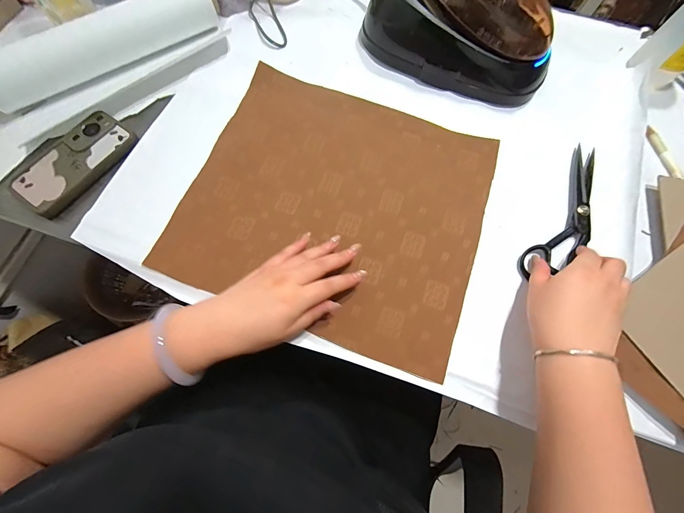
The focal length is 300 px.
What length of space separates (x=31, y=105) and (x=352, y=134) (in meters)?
0.476

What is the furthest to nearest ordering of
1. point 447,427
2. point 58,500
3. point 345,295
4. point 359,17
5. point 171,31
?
point 447,427 → point 359,17 → point 171,31 → point 345,295 → point 58,500

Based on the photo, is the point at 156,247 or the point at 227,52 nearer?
the point at 156,247

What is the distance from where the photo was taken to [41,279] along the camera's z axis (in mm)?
762

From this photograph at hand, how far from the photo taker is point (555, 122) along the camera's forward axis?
18.68 inches

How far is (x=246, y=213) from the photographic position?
16.05 inches

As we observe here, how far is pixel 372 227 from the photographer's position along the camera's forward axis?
1.339ft

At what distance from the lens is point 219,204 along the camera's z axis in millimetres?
410

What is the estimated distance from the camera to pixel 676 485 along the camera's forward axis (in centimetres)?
93.8

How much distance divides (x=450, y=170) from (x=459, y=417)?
2.907ft

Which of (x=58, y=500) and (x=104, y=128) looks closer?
(x=58, y=500)

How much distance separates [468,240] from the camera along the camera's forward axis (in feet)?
1.322

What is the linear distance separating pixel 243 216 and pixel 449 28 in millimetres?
398

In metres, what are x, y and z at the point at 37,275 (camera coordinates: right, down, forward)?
(-0.770, 0.049, 0.752)

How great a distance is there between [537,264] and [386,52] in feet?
1.338

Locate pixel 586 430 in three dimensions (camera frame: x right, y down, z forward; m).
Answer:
(0.215, 0.153, 0.261)

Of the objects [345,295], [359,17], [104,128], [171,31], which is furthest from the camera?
[359,17]

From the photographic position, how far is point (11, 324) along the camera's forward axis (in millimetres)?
717

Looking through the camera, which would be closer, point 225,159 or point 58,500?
point 58,500

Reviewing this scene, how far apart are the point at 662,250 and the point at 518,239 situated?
184 millimetres

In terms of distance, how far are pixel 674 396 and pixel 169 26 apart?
0.843 m

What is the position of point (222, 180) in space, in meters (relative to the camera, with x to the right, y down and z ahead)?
(-0.170, -0.108, 0.424)

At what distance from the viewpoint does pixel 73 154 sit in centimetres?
41.6
